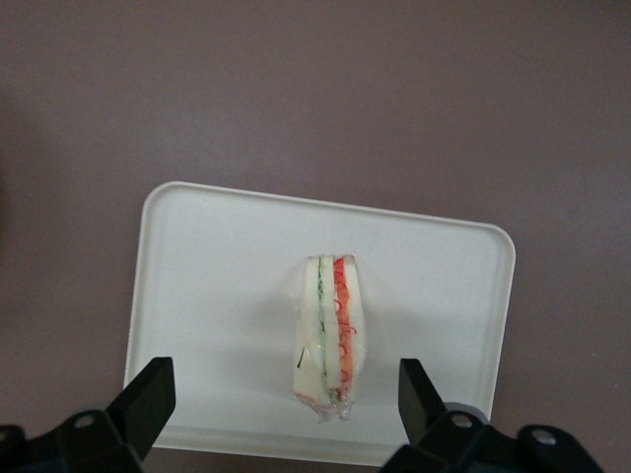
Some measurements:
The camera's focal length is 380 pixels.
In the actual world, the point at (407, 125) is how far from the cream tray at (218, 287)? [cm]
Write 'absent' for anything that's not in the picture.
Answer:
Roughly 25.2 centimeters in a straight line.
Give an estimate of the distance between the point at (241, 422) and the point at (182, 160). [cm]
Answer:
Around 27.2 centimeters.
